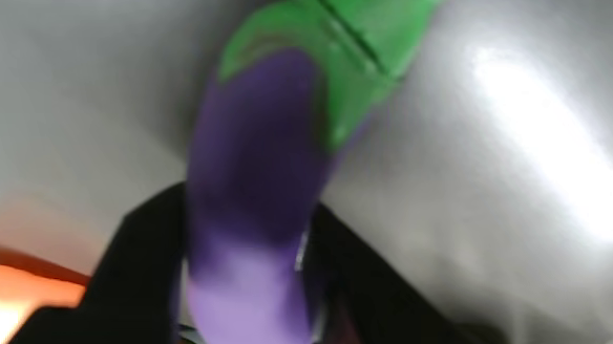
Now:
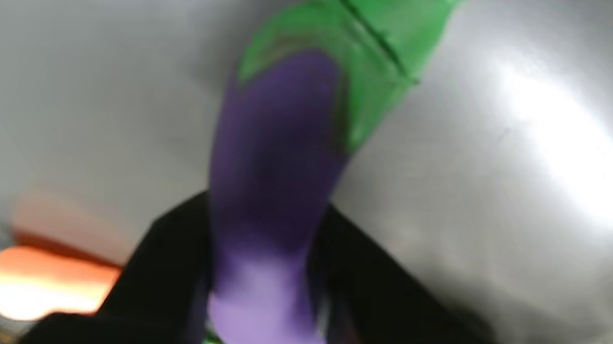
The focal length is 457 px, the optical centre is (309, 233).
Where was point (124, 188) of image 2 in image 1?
[125, 202]
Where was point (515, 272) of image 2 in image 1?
[551, 288]
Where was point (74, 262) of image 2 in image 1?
[58, 282]
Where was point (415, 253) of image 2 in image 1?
[457, 273]
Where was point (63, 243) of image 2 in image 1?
[46, 261]
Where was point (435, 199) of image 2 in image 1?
[493, 219]
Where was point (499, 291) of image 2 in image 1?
[530, 307]
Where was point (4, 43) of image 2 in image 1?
out of view
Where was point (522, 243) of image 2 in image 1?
[566, 262]
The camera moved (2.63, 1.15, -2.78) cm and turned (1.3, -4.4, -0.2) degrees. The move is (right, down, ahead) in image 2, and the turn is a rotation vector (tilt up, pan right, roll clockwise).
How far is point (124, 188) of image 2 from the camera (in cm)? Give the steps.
In image 1: (125, 202)
Lens distortion: too large to triangulate
Estimated depth ~ 17.9 cm
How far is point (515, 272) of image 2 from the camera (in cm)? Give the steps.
In image 1: (551, 288)
Lens distortion: too large to triangulate
Estimated depth ~ 20.5 cm
